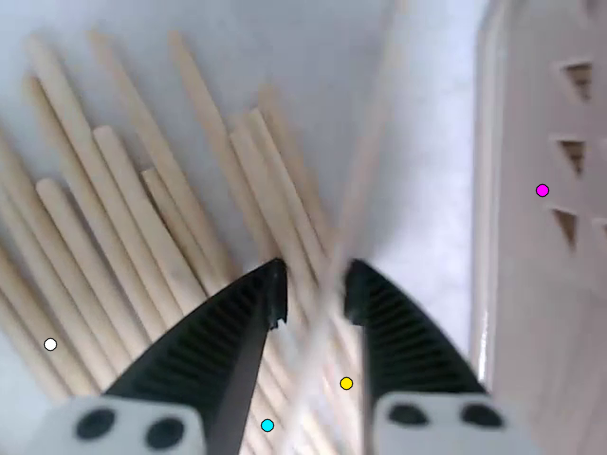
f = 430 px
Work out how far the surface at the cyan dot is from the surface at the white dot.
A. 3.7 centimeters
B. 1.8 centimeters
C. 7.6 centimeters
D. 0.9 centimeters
C
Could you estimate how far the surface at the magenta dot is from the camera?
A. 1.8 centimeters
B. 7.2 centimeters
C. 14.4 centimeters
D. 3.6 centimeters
C
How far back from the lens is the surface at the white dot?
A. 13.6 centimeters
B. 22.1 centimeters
A
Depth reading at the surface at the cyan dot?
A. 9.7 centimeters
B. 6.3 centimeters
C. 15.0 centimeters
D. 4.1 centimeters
C
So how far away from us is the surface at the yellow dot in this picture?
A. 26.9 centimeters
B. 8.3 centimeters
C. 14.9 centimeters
C
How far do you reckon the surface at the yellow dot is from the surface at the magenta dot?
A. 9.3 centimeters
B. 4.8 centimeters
A
